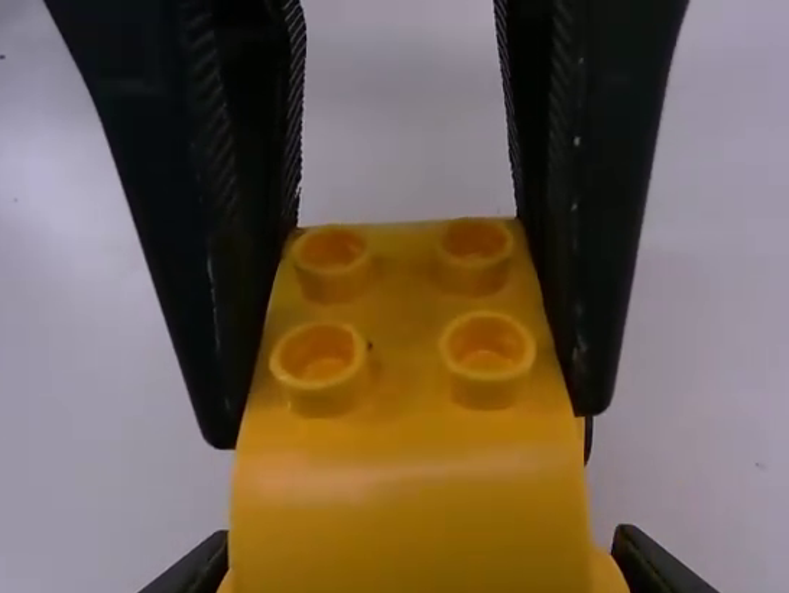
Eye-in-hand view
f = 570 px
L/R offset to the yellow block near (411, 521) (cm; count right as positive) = -0.2
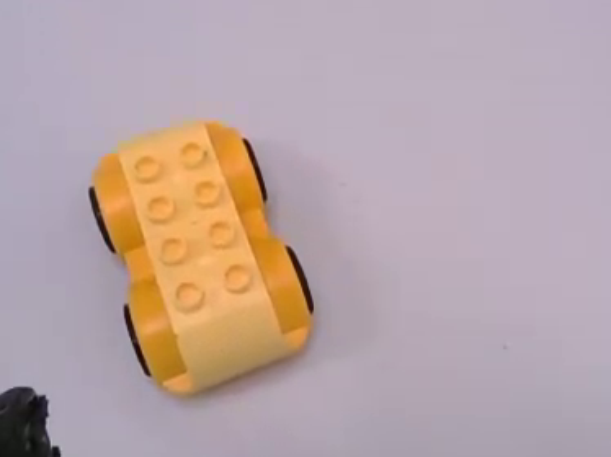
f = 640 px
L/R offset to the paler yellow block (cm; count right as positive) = -4.4
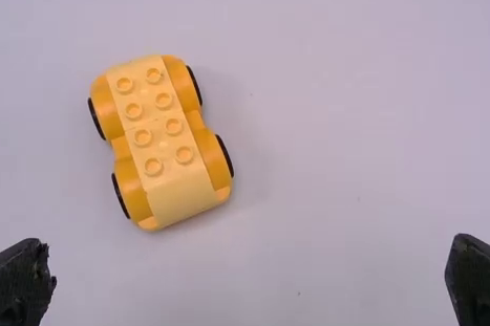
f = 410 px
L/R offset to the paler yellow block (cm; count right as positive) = -3.6
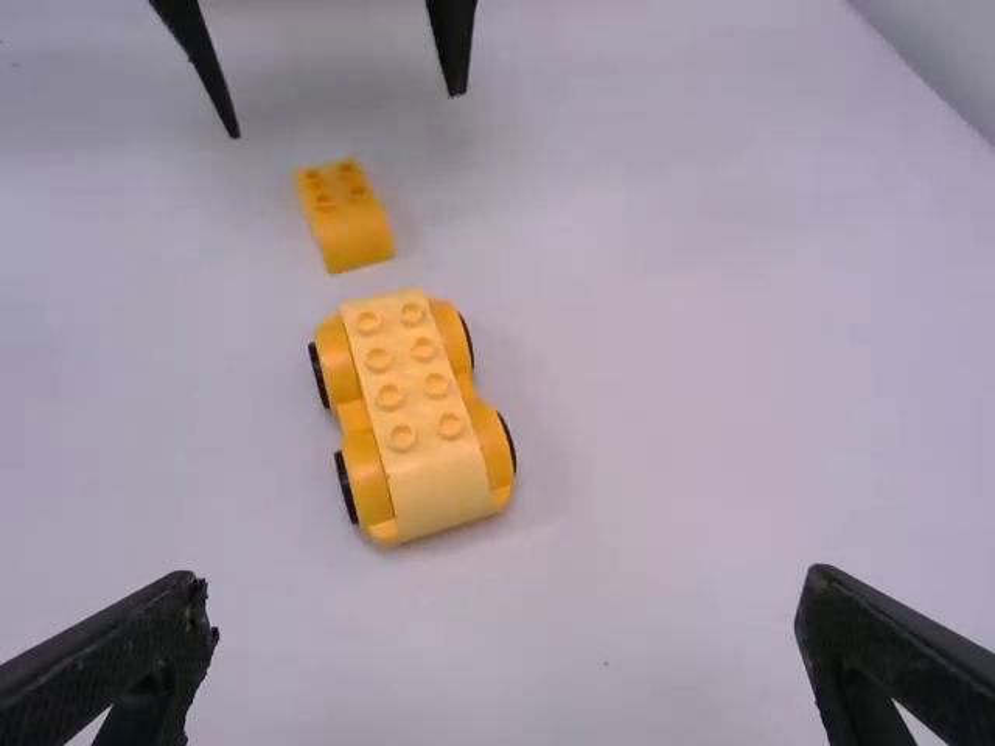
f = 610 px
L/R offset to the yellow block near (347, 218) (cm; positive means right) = -6.9
